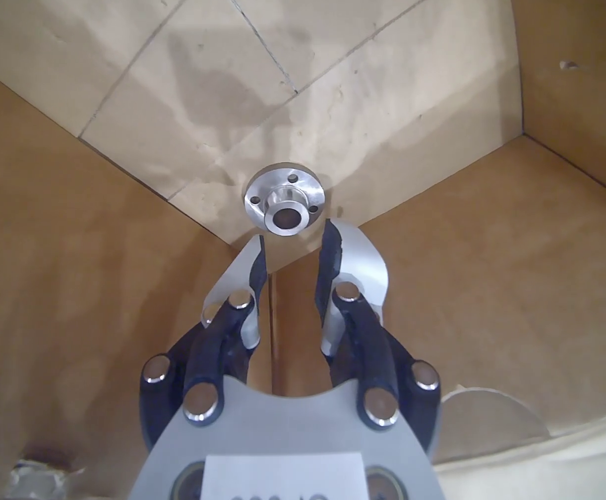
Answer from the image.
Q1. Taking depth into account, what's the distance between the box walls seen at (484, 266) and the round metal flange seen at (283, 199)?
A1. 12.3 cm

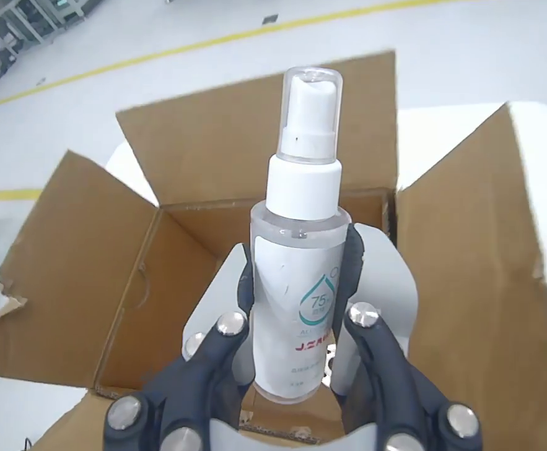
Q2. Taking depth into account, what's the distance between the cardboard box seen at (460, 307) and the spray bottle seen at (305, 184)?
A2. 14.3 cm

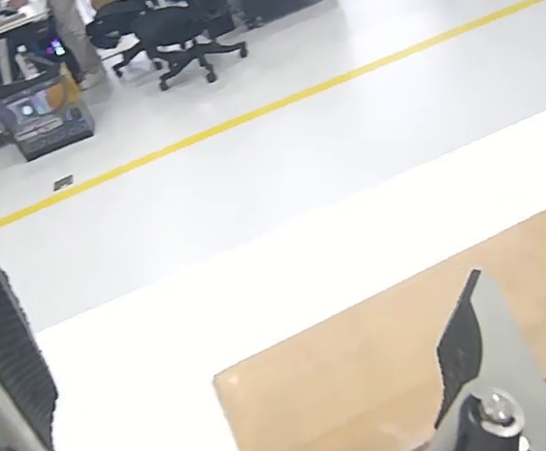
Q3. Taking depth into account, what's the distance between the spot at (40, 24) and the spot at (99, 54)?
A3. 73.3 cm

